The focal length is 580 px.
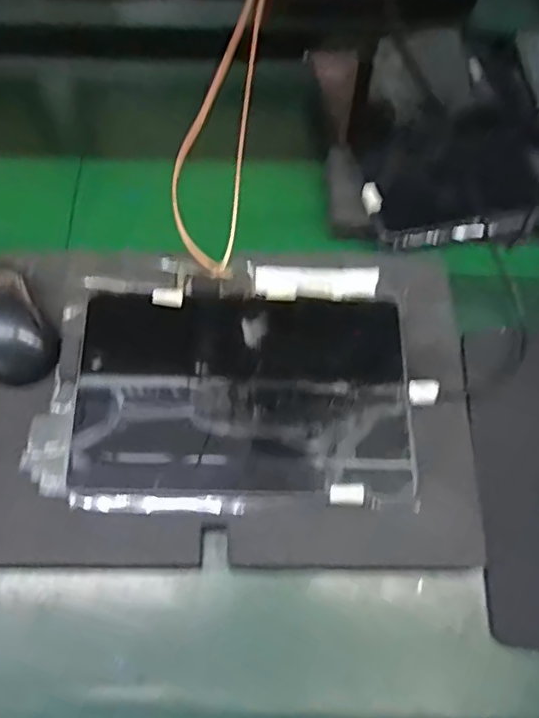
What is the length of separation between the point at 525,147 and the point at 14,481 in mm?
558

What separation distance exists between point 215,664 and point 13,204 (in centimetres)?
53.8

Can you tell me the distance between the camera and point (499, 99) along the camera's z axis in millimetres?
617

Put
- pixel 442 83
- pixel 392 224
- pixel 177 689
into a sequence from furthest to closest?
pixel 442 83 > pixel 392 224 > pixel 177 689

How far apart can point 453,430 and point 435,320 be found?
91 millimetres

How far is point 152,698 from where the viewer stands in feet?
1.256

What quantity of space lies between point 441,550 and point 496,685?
99mm

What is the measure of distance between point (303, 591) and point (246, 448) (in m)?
0.113

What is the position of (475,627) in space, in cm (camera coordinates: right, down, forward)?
(14.8, 19.4, 41.2)

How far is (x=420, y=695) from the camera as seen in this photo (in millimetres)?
399

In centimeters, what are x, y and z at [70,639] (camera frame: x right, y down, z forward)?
(-14.1, 19.8, 38.9)

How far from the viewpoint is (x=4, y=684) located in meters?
0.375

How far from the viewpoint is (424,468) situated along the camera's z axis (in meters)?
0.425

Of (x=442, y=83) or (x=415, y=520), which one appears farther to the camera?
(x=442, y=83)

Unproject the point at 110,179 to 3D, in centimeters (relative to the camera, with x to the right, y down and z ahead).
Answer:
(-15.4, -17.2, 56.1)

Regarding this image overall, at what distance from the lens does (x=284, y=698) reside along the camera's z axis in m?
0.395

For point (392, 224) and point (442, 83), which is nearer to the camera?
point (392, 224)

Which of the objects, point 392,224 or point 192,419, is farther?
point 392,224

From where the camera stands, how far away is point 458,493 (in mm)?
418

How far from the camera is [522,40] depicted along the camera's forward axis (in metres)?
0.664

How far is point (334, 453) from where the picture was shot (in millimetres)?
426

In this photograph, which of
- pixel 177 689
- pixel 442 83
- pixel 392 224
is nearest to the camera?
pixel 177 689

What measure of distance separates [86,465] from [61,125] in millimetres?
534
